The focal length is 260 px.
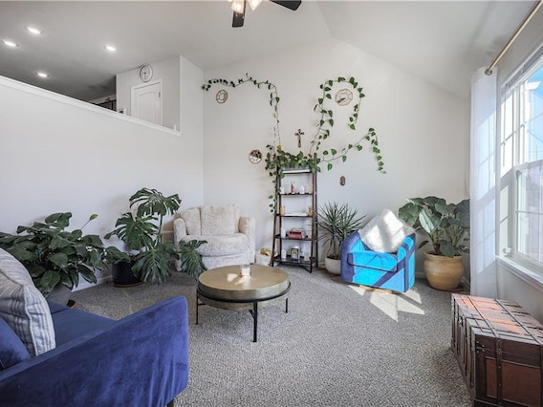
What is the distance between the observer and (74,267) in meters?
2.35

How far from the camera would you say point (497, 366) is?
1.36 metres

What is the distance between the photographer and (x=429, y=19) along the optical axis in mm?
2567

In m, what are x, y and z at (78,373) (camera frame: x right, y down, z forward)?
(-0.62, 0.54, 0.82)

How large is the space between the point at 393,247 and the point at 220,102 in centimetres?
377

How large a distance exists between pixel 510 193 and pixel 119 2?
4.59 meters

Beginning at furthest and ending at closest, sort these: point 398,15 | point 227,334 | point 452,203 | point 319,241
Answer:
point 319,241 → point 452,203 → point 398,15 → point 227,334

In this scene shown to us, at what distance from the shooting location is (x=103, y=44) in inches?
155

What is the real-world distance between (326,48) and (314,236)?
116 inches

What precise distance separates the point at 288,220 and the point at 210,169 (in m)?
1.76

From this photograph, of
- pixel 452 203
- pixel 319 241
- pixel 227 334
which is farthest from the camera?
pixel 319 241

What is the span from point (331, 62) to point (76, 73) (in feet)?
15.0

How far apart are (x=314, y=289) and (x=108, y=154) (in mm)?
3111

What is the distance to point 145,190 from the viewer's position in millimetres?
3349

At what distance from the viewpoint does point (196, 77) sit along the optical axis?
4.79 meters

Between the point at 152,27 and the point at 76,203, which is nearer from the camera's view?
the point at 76,203

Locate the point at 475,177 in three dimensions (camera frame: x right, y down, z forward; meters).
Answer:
(1.79, -0.23, 2.40)

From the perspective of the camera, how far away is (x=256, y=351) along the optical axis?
1.86 m

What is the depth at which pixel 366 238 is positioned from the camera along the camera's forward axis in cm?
333

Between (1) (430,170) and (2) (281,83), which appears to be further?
(2) (281,83)

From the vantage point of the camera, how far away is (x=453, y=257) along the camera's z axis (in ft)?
10.1

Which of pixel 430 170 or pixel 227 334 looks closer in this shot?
pixel 227 334

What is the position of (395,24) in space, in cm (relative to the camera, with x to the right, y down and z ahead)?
(135, -197, 295)
